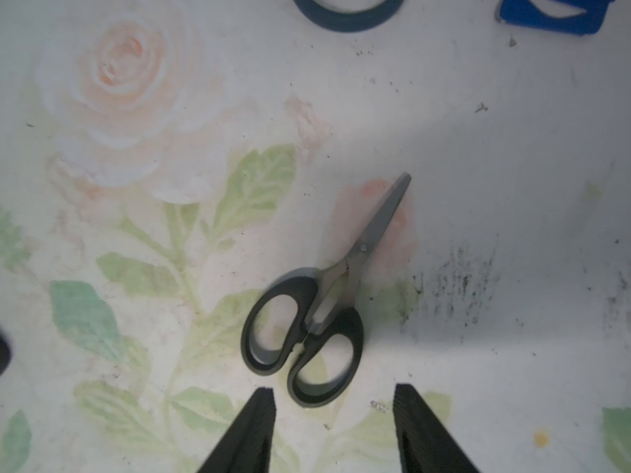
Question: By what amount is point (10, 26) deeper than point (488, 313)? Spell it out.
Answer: one inch

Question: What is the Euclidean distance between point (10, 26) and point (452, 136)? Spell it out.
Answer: nine inches

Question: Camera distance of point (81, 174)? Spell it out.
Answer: six inches

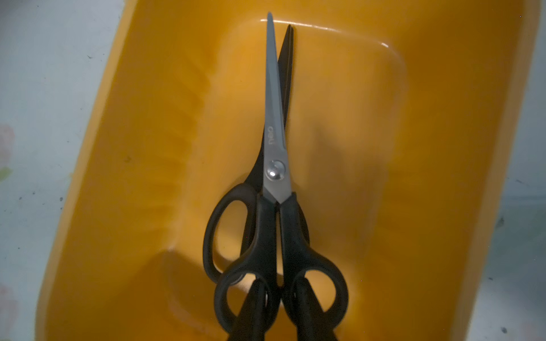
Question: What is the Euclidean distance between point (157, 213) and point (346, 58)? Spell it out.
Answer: seven inches

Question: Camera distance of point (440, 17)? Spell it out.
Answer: four inches

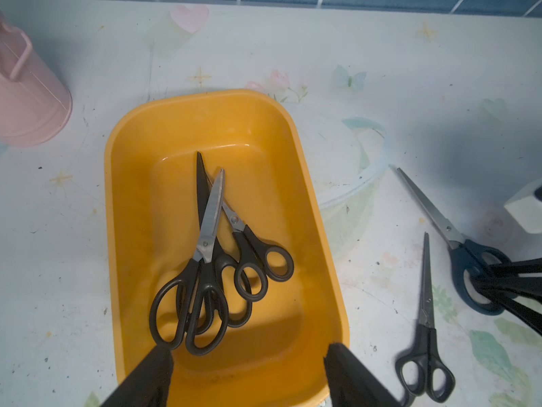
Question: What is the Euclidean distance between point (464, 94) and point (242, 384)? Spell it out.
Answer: seventeen inches

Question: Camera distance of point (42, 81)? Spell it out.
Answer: eight inches

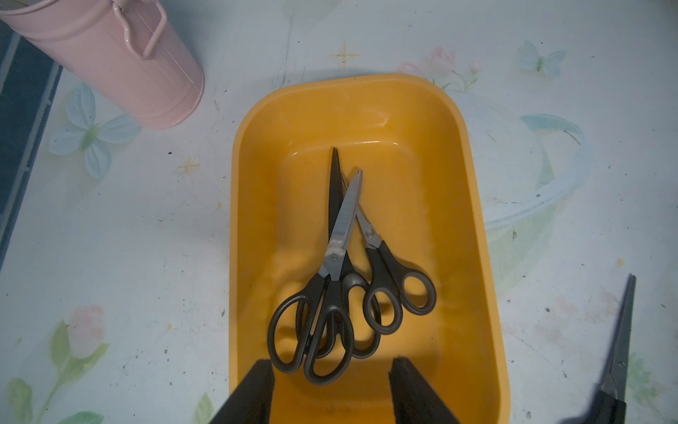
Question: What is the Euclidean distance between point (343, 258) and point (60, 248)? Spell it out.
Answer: eleven inches

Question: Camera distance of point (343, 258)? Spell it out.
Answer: eight inches

